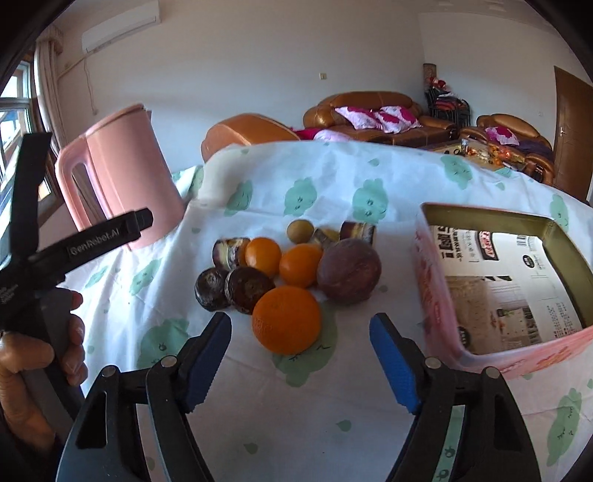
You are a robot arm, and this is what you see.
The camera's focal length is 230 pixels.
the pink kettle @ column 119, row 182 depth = 238 millimeters
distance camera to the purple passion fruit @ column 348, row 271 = 146 millimeters
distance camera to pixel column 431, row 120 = 2464 millimeters
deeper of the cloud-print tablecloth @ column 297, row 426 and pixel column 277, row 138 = pixel column 277, row 138
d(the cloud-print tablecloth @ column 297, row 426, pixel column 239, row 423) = 36 millimeters
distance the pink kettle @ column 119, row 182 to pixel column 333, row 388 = 355 millimeters
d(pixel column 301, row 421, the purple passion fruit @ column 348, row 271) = 100 millimeters
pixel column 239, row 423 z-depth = 110 millimeters
